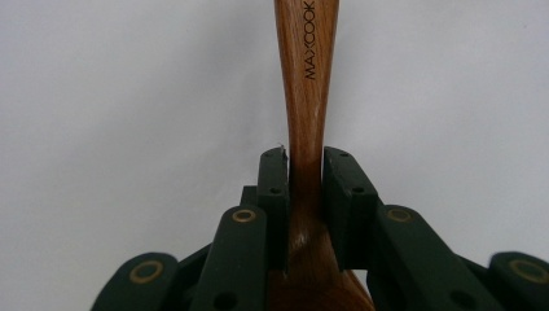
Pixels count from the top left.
The long handle near (306, 78) nearer to the lens than the spot at pixel (220, 213)? Write 1 for yes and 0 for no.

1

distance from the spot at pixel (205, 244) to the long handle near (306, 78)?

8.7 centimetres

Could you check which is nearer to the camera, the spot at pixel (108, 220) or the spot at pixel (263, 235)?

the spot at pixel (263, 235)

depth of the spot at pixel (183, 39)

14.8 centimetres

